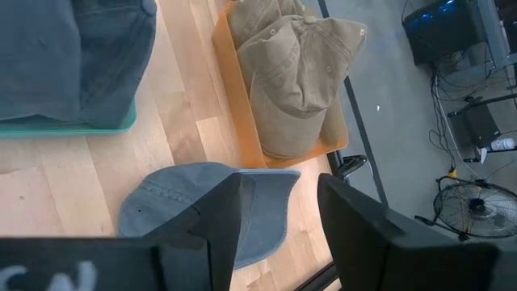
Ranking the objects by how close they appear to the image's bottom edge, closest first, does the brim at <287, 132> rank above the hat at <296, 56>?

Yes

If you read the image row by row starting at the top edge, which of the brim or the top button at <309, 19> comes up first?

The top button

